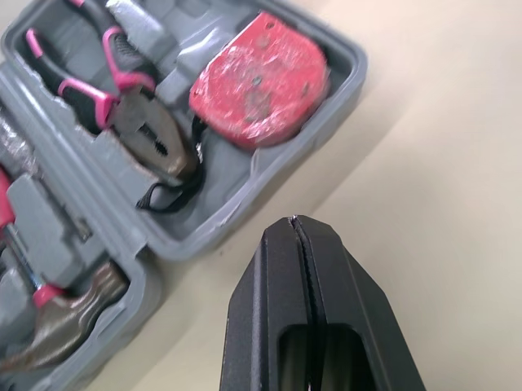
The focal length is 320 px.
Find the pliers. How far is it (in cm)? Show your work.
Position in the image: (145, 128)
Edge pixels: (83, 124), (153, 65)
Size in the image = sqrt((153 - 83)^2 + (124 - 65)^2) = 92 px
Physical size: about 4.9 cm
Distance = focal length * physical size / size in the image = 320 * 4.9 / 92 = 17.0 cm
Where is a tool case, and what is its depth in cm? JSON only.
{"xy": [93, 183], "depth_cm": 15.4}
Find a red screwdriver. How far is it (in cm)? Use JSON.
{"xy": [66, 319], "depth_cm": 14.0}
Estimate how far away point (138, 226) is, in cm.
14.1
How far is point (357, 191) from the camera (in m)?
0.13
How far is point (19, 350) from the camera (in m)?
0.15
